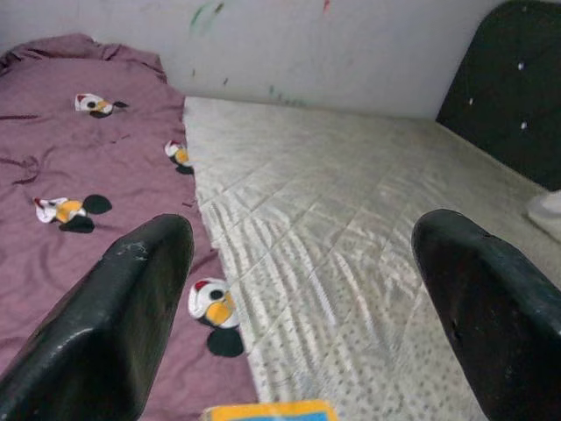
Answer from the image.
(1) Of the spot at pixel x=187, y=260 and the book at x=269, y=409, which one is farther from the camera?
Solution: The book at x=269, y=409
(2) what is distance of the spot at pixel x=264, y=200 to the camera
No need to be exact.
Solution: Around 32 inches
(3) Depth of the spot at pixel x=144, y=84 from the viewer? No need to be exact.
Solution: Around 42 inches
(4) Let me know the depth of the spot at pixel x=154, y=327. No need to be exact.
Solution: Around 3 inches
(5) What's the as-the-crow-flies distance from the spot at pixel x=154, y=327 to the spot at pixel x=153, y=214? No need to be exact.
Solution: Around 25 inches
